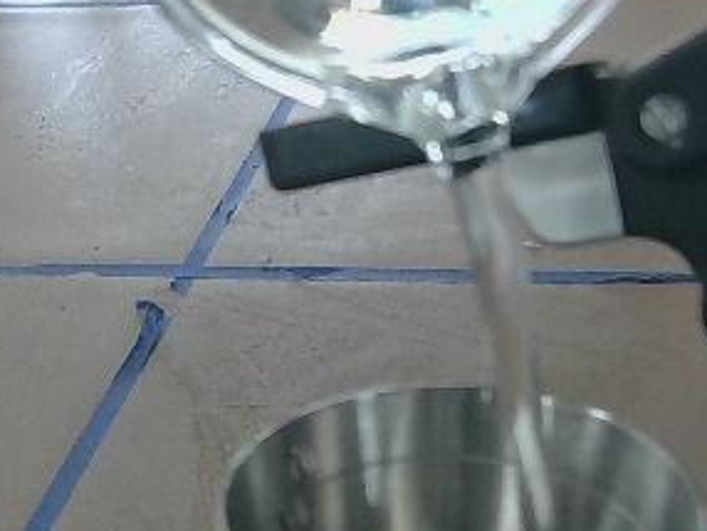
(1) Is the spot at (x=542, y=292) less than 0.7m out from the lens?
Solution: yes
(2) Depth to the spot at (x=530, y=109), please. No need to be exact.
Solution: around 0.17m
(3) Given 0.4m, is the thin stream nearer the camera than that? Write can't see it for anything that's not in the picture.
Solution: yes
